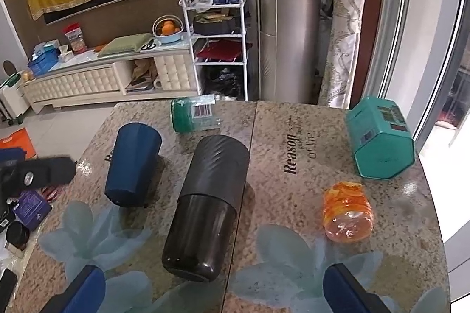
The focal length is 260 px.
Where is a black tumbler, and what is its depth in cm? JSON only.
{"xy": [209, 200], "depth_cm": 29.2}
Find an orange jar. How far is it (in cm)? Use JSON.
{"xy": [346, 212], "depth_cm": 27.2}
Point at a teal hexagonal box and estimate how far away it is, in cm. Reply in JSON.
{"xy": [382, 143], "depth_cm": 30.4}
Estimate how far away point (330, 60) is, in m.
1.152
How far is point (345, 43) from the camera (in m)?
1.022
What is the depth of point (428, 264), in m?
0.270
